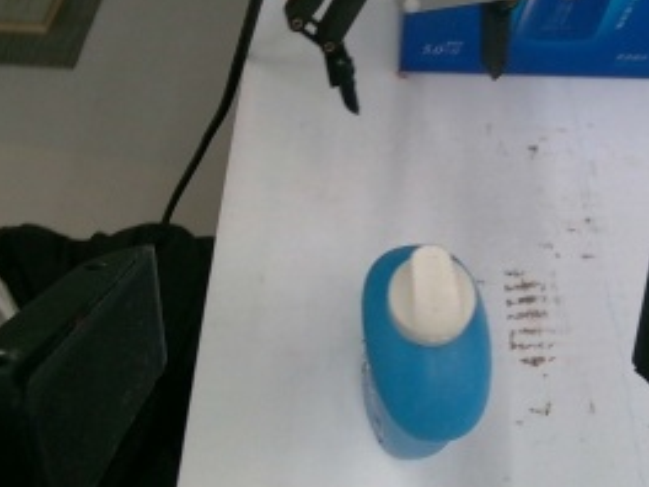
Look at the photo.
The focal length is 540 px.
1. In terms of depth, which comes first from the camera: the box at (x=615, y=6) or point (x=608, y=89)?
the box at (x=615, y=6)
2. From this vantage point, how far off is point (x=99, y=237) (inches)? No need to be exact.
around 22 inches
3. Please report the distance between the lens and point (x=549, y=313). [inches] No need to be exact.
around 15 inches
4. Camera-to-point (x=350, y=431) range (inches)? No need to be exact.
around 14 inches
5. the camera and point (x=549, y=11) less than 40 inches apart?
yes
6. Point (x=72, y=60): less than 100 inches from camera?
yes
